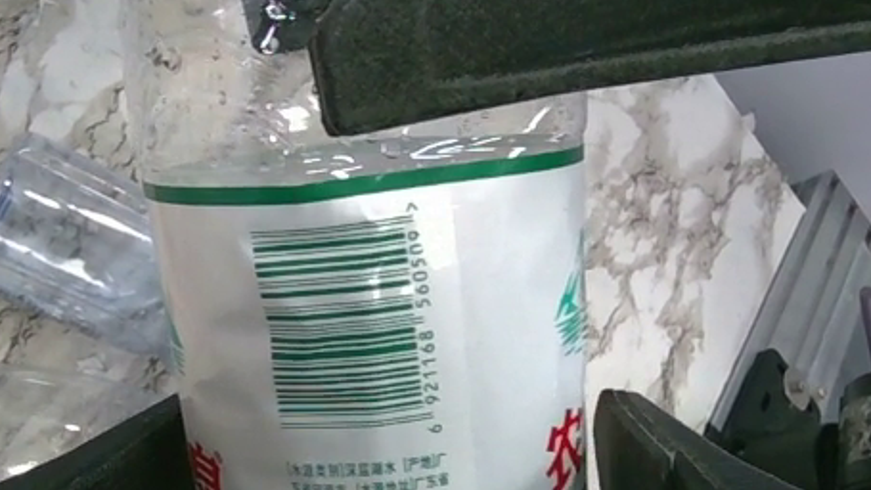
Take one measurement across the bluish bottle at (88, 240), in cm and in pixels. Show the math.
True span ≈ 6.3 cm
Edges: (54, 319), (117, 175)
Span in pixels = √((117 − 54)² + (319 − 175)²) = 157 px
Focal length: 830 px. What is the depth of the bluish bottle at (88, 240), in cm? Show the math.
Depth = focal length × true span ÷ span in pixels = 830 × 6.3 ÷ 157 = 33.3 cm
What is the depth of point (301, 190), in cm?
9.5
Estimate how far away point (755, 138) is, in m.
0.648
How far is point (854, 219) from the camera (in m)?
0.714
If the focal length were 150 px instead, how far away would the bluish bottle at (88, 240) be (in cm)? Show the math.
Depth = focal length × true span ÷ span in pixels = 150 × 6.3 ÷ 157 = 6.0 cm
